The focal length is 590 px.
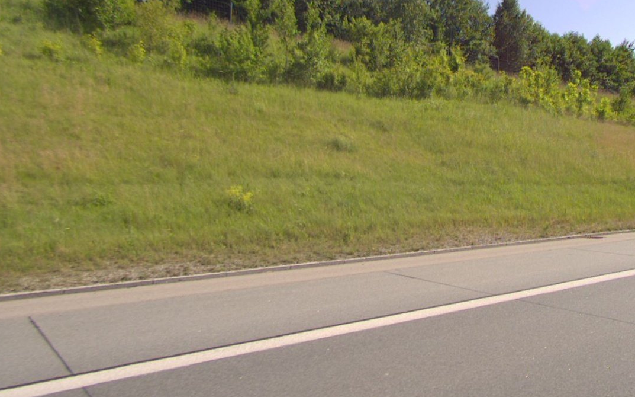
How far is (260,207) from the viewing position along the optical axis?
1261 cm

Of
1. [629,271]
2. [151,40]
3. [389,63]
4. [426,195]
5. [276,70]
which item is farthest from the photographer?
[389,63]

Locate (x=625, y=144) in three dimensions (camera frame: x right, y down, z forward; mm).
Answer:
(16523, -2728, 29535)

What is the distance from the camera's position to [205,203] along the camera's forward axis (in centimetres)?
1236

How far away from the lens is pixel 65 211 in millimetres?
11021

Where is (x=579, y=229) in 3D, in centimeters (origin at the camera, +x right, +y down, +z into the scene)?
(718, 83, 1537)

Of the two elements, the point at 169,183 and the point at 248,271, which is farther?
the point at 169,183

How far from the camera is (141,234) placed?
10.8m

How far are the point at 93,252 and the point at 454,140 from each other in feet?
48.1

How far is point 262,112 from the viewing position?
18.9 meters

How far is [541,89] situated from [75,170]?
2771 centimetres

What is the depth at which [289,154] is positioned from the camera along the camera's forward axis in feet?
52.0

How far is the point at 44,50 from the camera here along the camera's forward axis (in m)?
18.5

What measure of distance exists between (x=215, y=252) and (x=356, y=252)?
258cm

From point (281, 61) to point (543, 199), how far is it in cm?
1095

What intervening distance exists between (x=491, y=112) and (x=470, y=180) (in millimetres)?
9540

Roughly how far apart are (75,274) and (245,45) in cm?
1442

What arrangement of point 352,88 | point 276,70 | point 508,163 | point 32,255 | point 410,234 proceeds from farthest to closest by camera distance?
point 352,88 → point 276,70 → point 508,163 → point 410,234 → point 32,255

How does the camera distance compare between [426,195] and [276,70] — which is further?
[276,70]

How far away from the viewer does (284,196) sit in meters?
13.4

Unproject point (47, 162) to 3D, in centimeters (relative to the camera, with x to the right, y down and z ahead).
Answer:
(-523, -71, 1245)

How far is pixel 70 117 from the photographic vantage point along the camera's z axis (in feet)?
49.0

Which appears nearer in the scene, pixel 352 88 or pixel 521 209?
pixel 521 209
